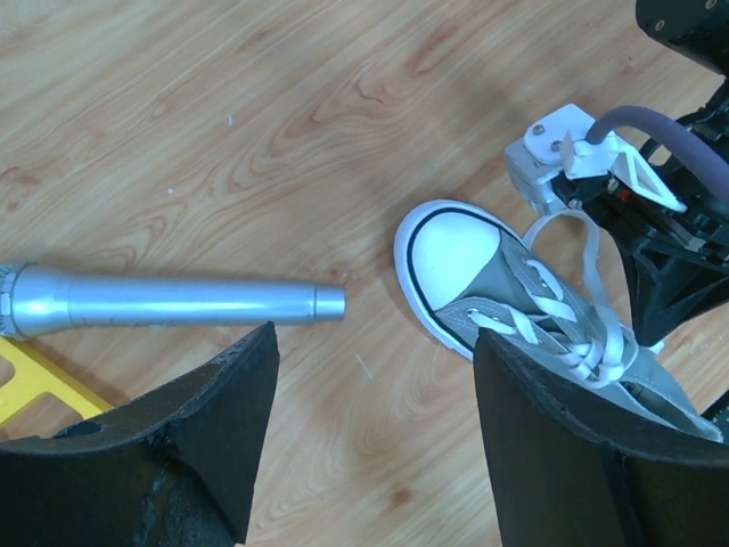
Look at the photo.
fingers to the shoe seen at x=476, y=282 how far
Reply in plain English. The distance separating the shoe seen at x=476, y=282 from the fingertips is 188 mm.
